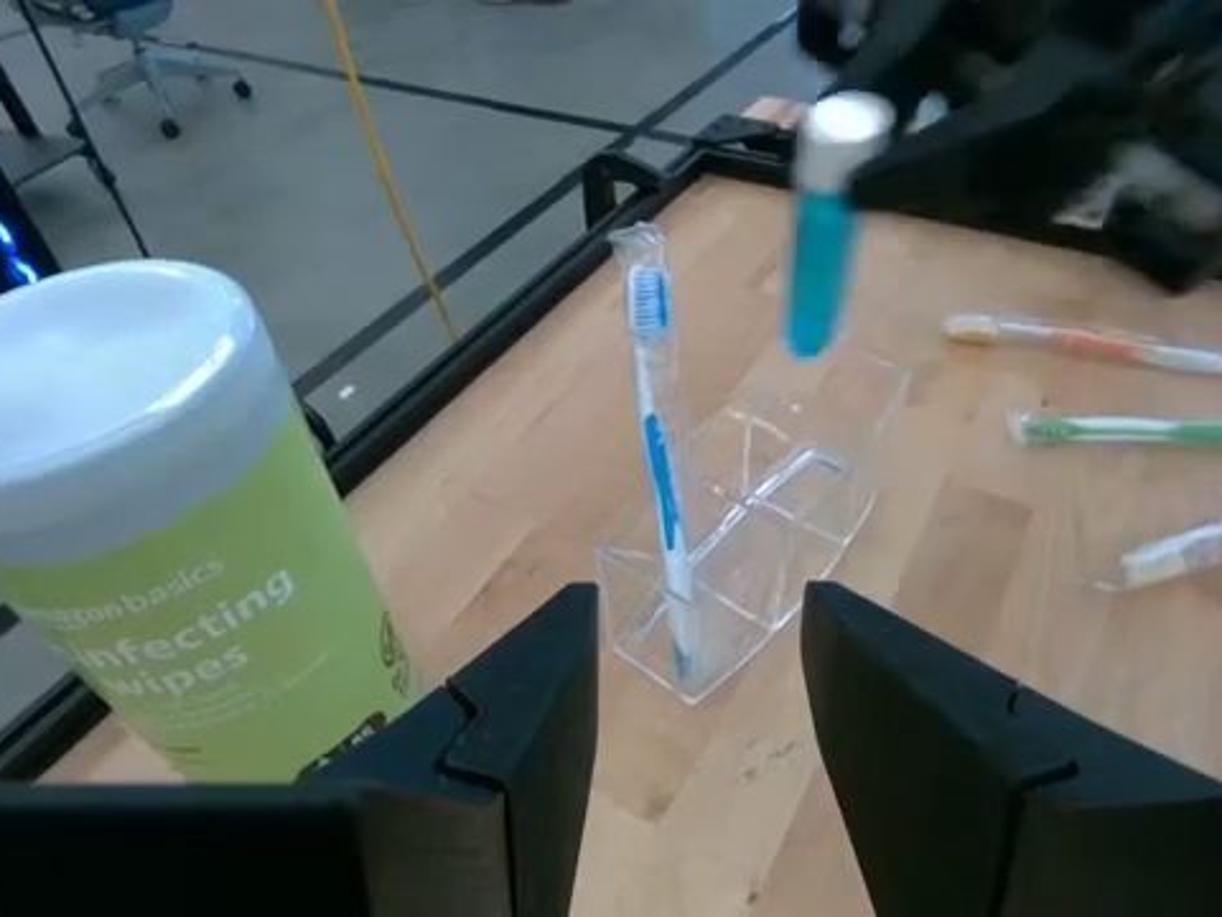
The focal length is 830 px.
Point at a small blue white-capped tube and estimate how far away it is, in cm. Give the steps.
Pixel: (818, 253)
Endpoints: (787, 346), (855, 93)
Apparent size = √((855 − 787)² + (346 − 93)²) = 262 px
Real size ≈ 9.0 cm
Depth = focal length × real size / apparent size = 830 × 9.0 / 262 = 28.5 cm
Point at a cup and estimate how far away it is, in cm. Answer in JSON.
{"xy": [747, 541], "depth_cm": 43.9}
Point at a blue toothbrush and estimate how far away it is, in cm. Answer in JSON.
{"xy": [658, 421], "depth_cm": 35.2}
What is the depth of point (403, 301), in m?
2.165
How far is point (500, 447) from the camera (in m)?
0.504
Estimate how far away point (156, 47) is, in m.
3.407
